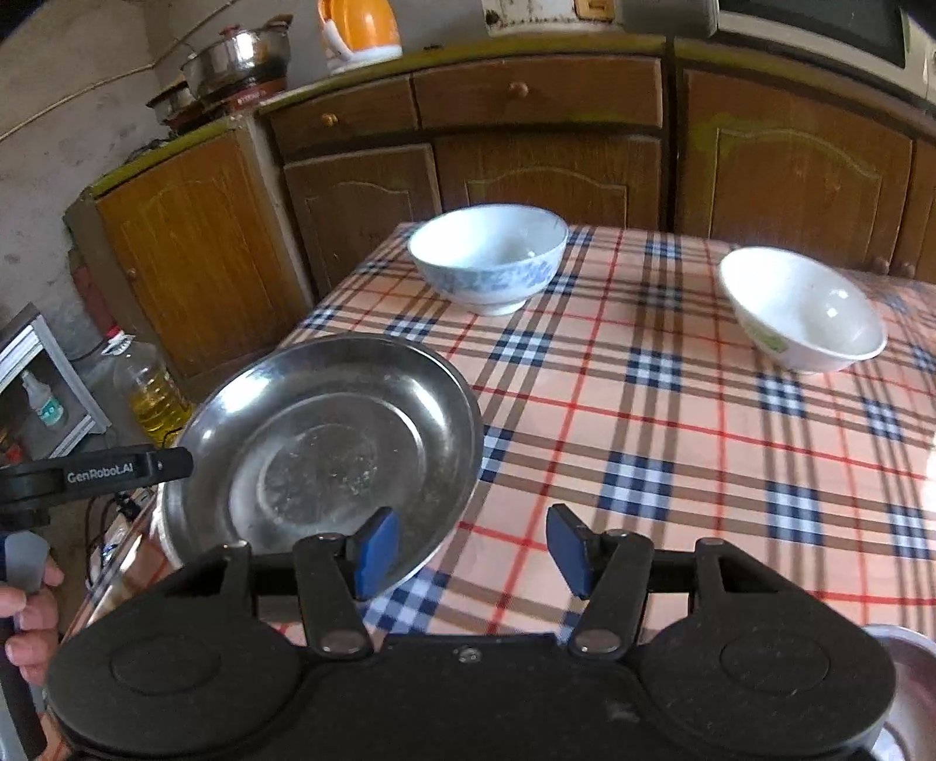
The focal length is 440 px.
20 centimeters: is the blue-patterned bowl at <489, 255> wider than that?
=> Nope
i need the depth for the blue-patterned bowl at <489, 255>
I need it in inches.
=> About 15.1 inches
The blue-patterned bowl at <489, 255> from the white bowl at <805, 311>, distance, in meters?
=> About 0.296 meters
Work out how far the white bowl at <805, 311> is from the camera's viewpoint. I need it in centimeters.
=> About 29.2 centimeters
